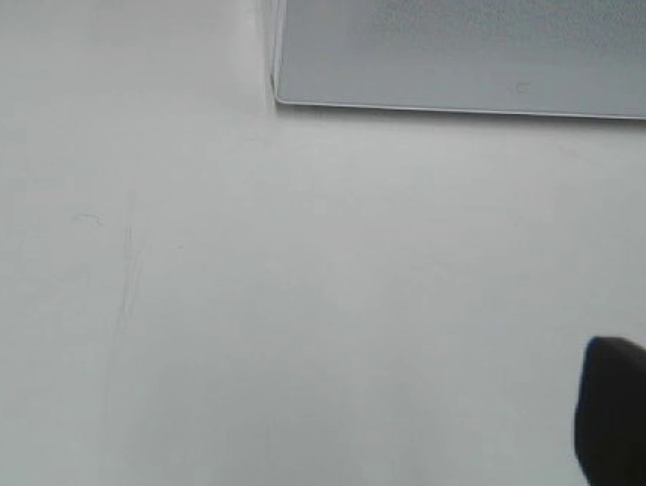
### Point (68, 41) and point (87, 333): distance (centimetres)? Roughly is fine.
27

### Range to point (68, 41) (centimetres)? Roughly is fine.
57

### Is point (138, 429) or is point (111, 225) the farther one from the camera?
point (111, 225)

